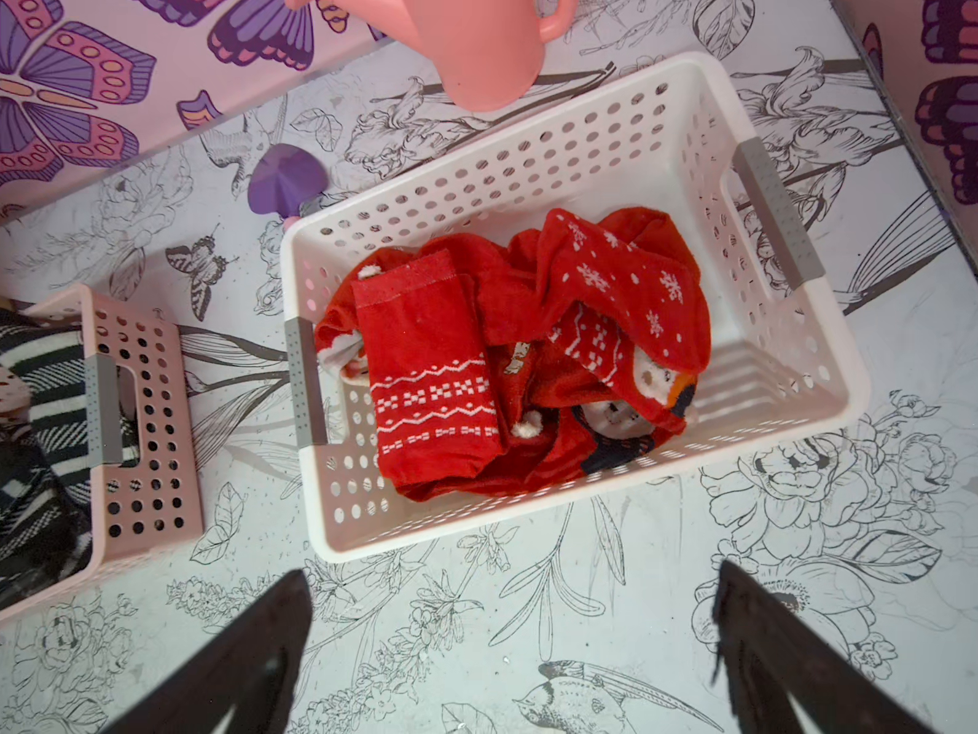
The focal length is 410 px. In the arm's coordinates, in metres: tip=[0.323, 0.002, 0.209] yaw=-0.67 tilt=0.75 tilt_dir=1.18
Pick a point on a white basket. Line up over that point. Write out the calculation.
White basket: pixel (642, 143)
Spot straight below the gripper: (586, 514)
Offset right in the image ≈ 0.052 m
Offset up in the image ≈ 0.236 m
Image right, in the arm's axes = (cos(yaw), sin(yaw)) = (cos(-0.67), sin(-0.67)) = (0.784, -0.621)
Image up, in the arm's axes = (-sin(yaw), cos(yaw)) = (0.621, 0.784)
Move = offset right * image right + offset up * image up = 0.052 * (0.784, -0.621) + 0.236 * (0.621, 0.784) = (0.187, 0.153) m
Goal = tip + move = (0.323, 0.002) + (0.187, 0.153) = (0.510, 0.155) m
Distance to move = sqrt(0.187^2 + 0.153^2) = 0.242 m
Lined up before moving (within 0.02 m)? 0.242 >= 0.02, so no
